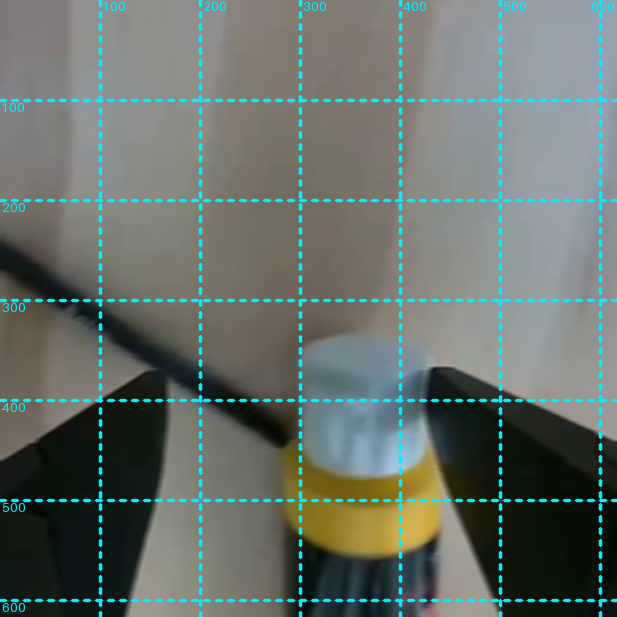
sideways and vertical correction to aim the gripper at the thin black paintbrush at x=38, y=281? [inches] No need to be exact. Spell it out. Left by two inches and up by one inch
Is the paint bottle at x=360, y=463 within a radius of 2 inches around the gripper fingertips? Yes
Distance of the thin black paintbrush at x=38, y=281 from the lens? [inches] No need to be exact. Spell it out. Five inches
